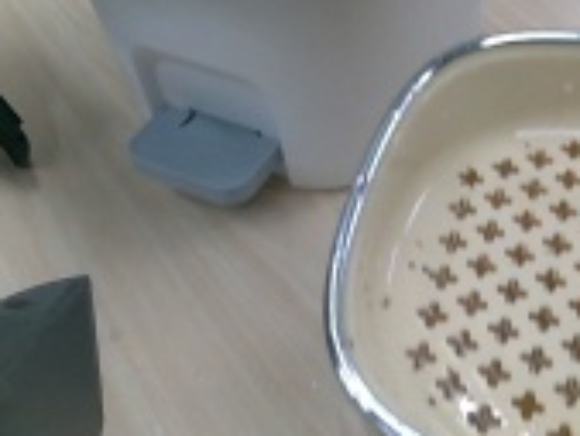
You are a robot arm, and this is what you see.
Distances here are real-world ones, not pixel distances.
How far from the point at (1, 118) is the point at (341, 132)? Approximately 17.3 cm.
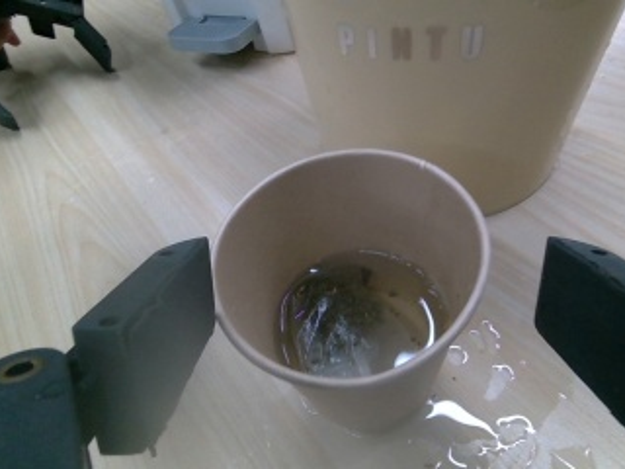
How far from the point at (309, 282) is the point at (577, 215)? Approximately 13.9 cm.
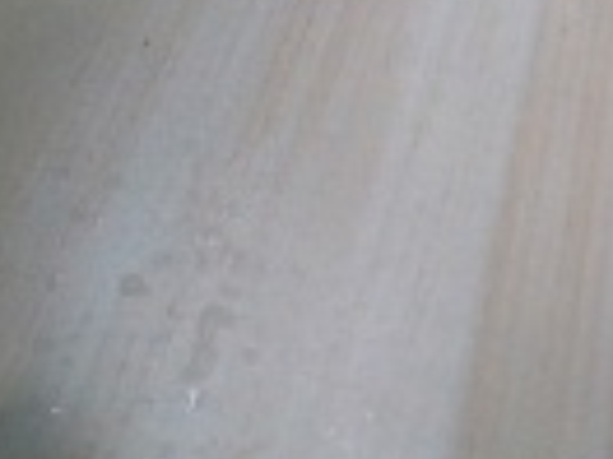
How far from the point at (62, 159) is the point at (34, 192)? Approximately 0.6 cm.
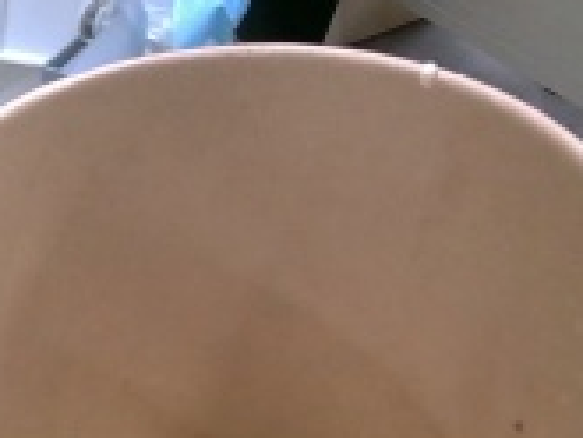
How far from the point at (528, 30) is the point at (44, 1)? Approximately 151.4 cm.
